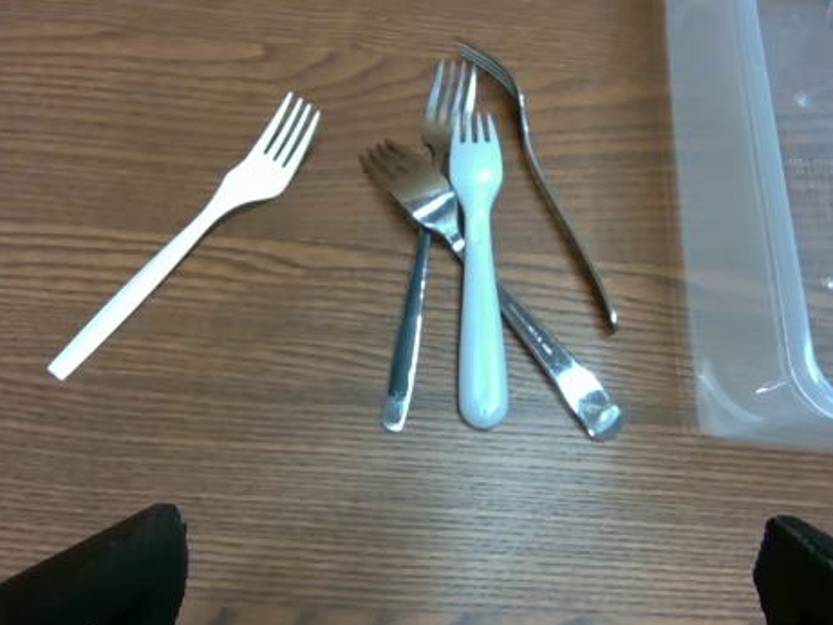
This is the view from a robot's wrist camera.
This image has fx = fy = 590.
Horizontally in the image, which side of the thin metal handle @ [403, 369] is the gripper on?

right

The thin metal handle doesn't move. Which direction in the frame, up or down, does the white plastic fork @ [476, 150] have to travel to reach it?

down

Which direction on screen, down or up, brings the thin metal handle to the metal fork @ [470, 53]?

up

